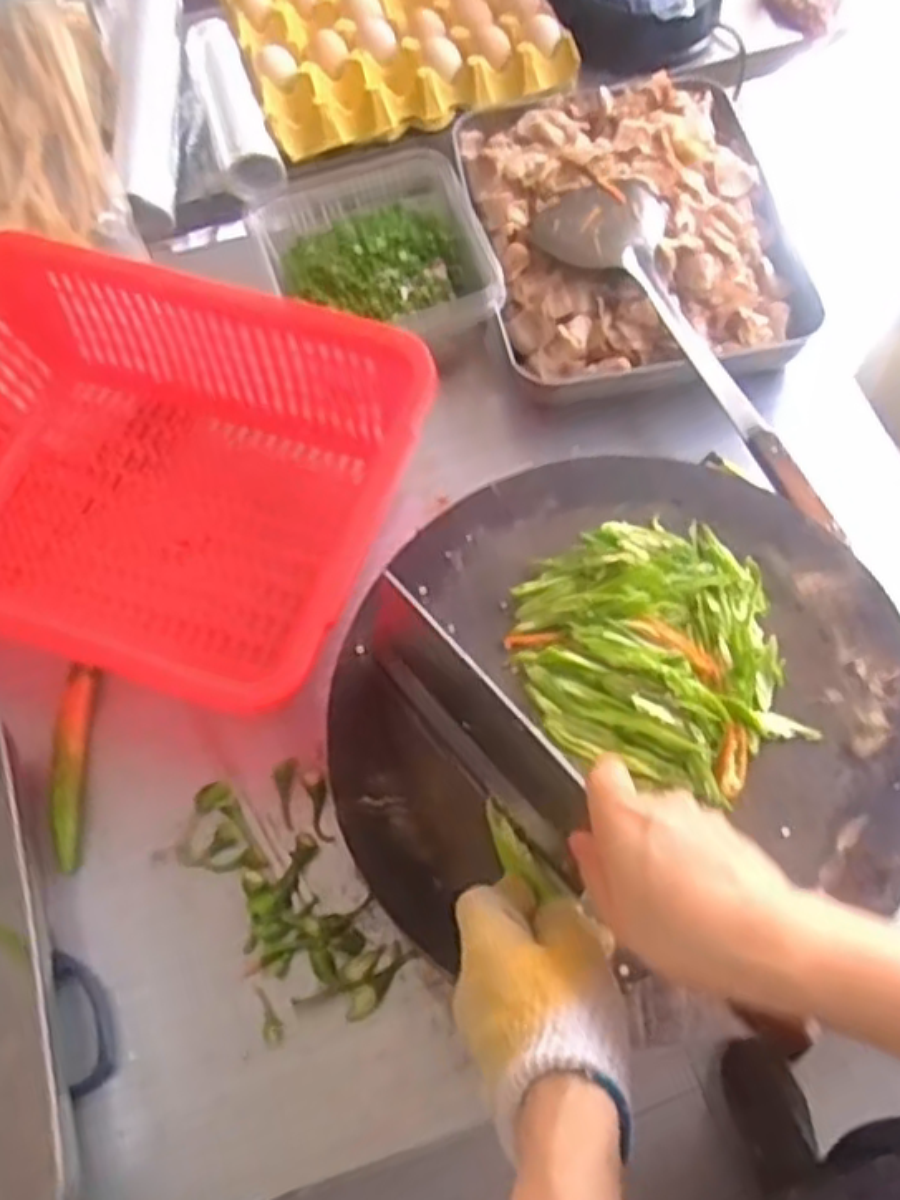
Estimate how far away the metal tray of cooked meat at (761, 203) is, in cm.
75.3
